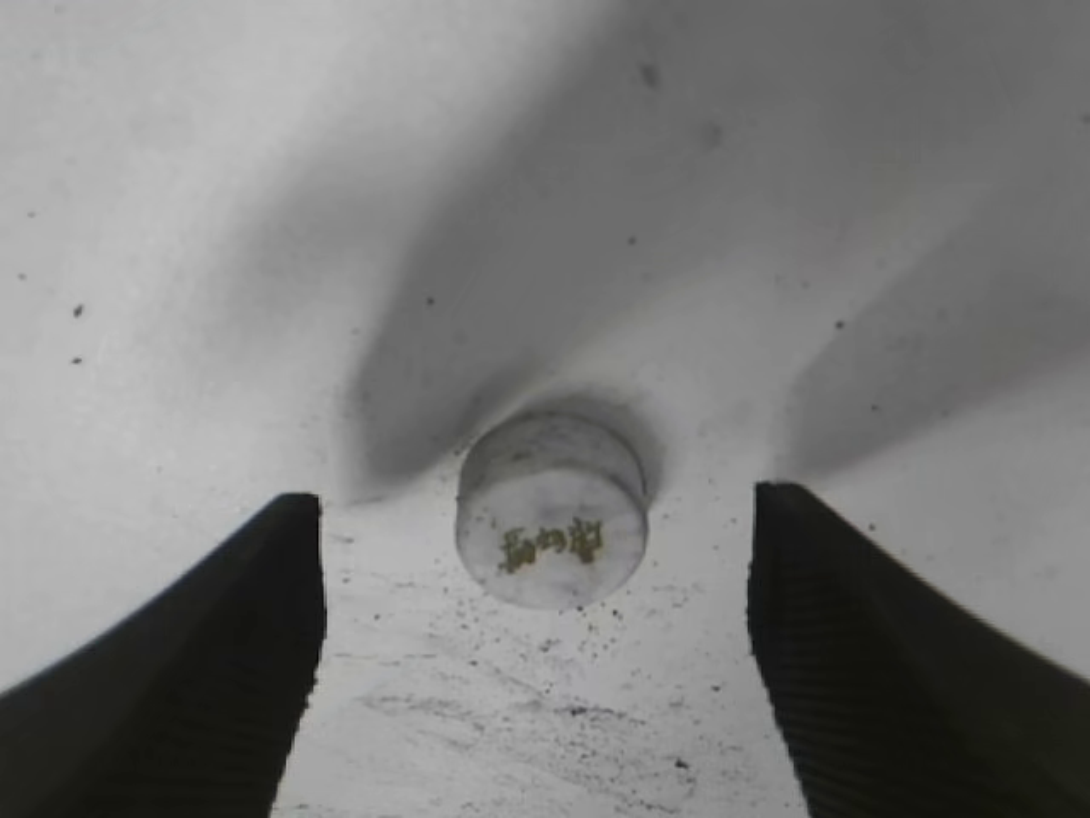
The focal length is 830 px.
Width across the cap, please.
2.7cm

